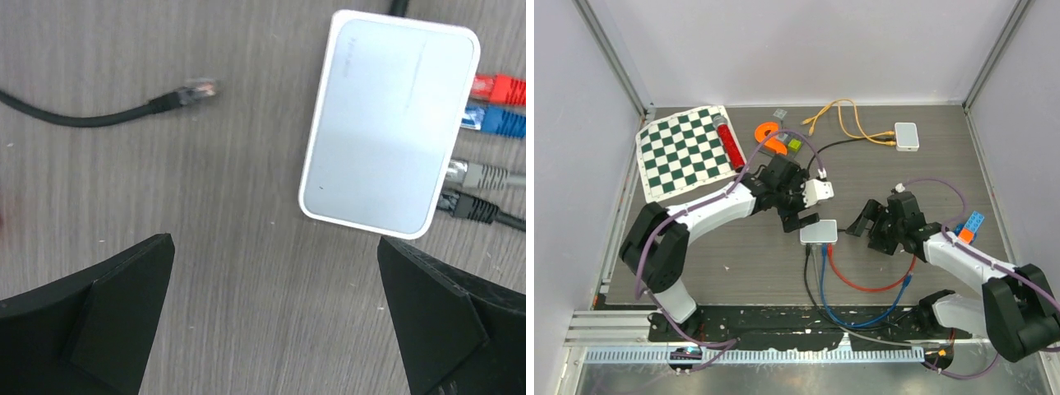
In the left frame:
How far does the camera sit from the blue plug at <500, 121>?
A) 33 millimeters
B) 56 millimeters
C) 97 millimeters
D) 166 millimeters
D
Less than 76 millimeters from the camera: is that where the black plug at <470, 205> is?
A) No
B) Yes
A
distance the black plug at <470, 205> and the switch at <389, 123>
A) 37 millimeters
B) 22 millimeters
C) 13 millimeters
D) 63 millimeters
D
how far is it the grey plug at <479, 175> to the red plug at <507, 89>
A) 43 millimeters
B) 62 millimeters
C) 30 millimeters
A
Which has the lower depth value, the red plug at <507, 89> or the spot at pixel <209, 280>?
A) the red plug at <507, 89>
B) the spot at pixel <209, 280>
A
From the camera, how far is the switch at <389, 123>?
A) 171 millimeters
B) 257 millimeters
C) 114 millimeters
A
